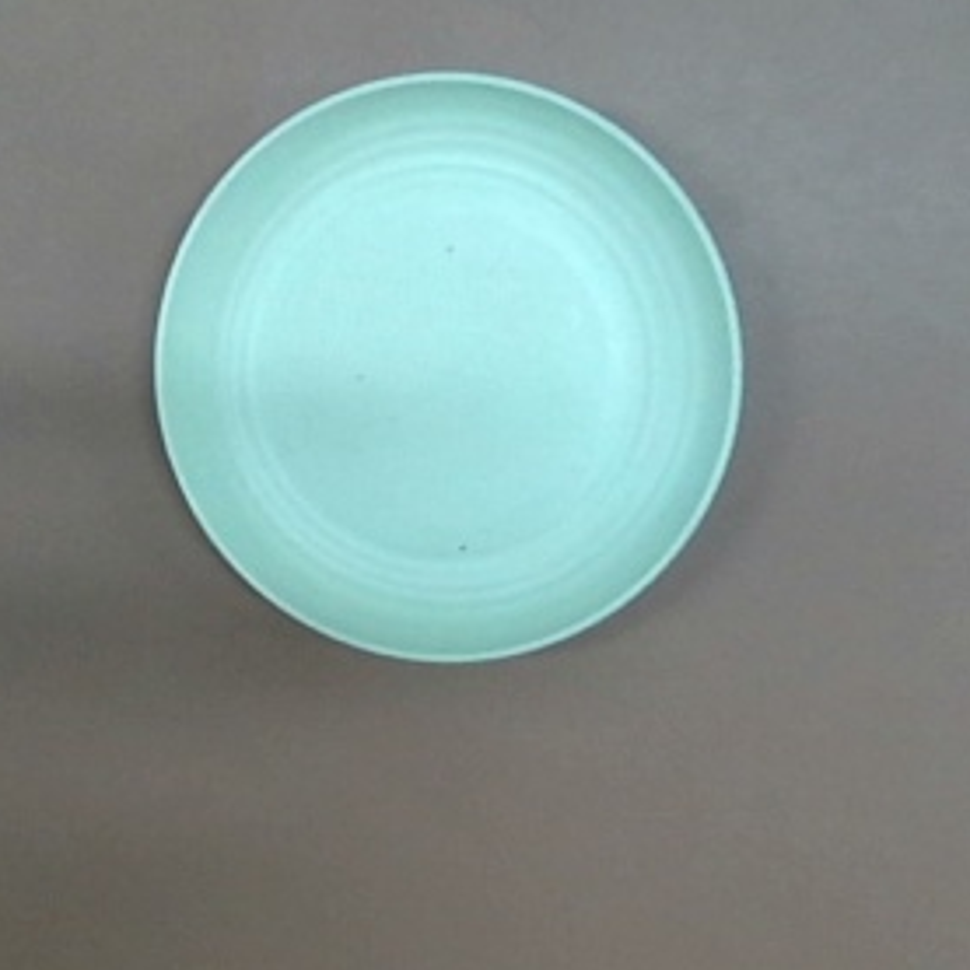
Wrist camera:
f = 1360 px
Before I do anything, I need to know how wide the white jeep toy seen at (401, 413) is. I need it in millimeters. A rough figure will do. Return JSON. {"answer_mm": null}
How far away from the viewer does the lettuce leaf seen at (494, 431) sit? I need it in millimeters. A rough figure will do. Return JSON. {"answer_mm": null}
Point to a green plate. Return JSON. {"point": [446, 365]}
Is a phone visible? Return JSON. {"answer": false}
